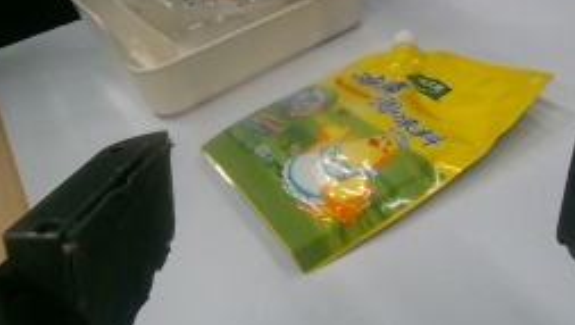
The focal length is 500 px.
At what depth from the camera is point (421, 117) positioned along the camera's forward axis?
12.67 inches

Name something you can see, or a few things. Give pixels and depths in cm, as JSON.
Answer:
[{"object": "yellow pouch", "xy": [371, 148], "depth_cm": 29.8}]

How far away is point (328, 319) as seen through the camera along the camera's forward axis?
24.5 centimetres

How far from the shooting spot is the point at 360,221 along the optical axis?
27.2cm

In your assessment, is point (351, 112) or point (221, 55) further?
point (221, 55)

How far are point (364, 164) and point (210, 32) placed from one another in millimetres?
211

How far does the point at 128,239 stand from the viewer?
8.0 centimetres

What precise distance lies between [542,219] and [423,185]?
2.59 inches

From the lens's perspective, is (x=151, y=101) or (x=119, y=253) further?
(x=151, y=101)

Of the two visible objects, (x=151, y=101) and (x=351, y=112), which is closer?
(x=351, y=112)

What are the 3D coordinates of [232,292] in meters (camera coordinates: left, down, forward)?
(0.028, 0.069, 0.268)

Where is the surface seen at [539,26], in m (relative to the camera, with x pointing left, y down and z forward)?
(-0.217, -0.117, 0.406)

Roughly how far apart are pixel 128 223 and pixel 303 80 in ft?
1.101

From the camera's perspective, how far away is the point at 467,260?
0.835 ft

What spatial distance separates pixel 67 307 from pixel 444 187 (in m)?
0.256

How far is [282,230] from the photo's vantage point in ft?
0.896

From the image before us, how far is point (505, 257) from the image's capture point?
0.822 ft

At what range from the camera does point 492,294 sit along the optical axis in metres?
0.238
